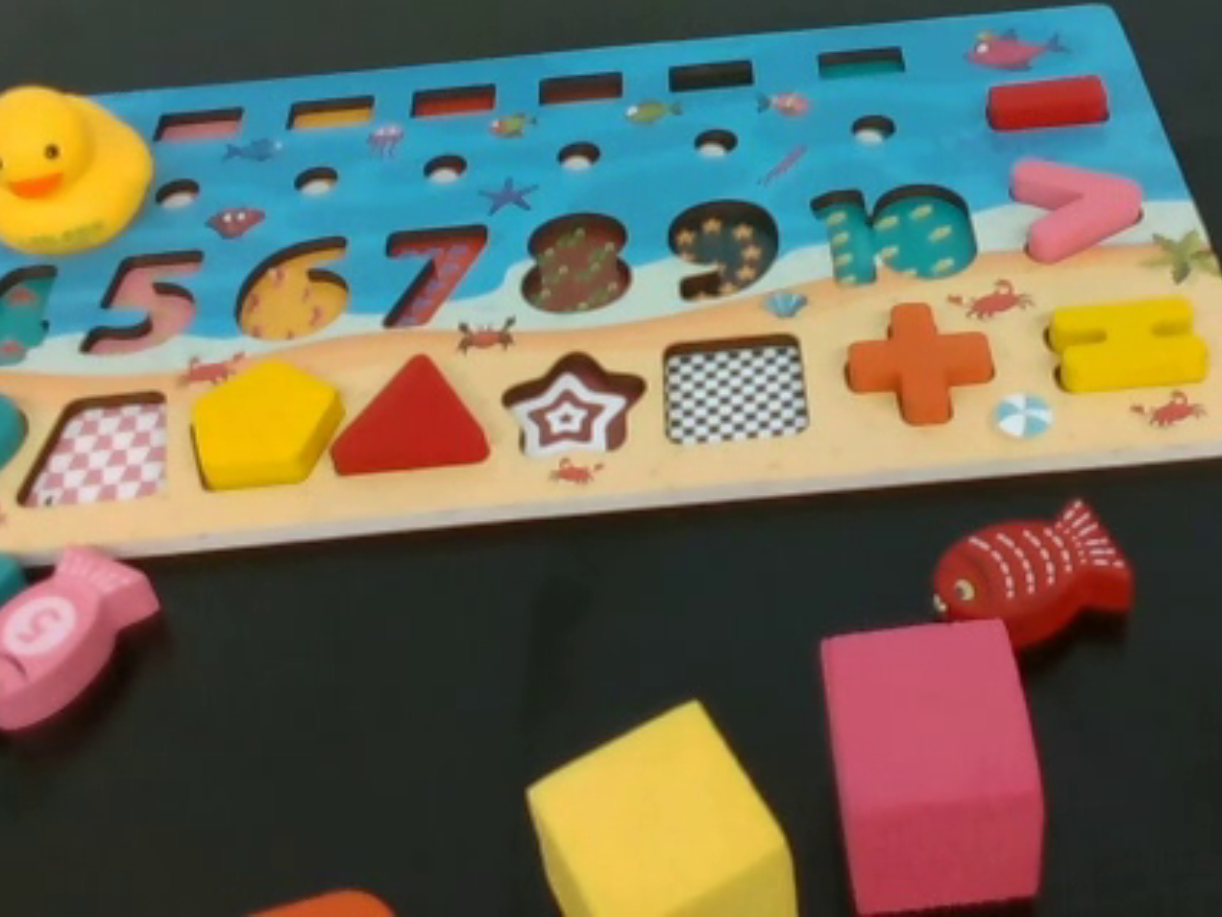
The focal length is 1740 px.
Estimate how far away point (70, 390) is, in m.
0.47
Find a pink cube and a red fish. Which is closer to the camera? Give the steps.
Pink cube: at (932, 765), depth ≈ 33.6 cm
Red fish: at (1036, 575), depth ≈ 40.4 cm
Comparison: 33.6 < 40.4
Closer to the camera: pink cube
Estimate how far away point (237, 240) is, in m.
0.51
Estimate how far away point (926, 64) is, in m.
0.56
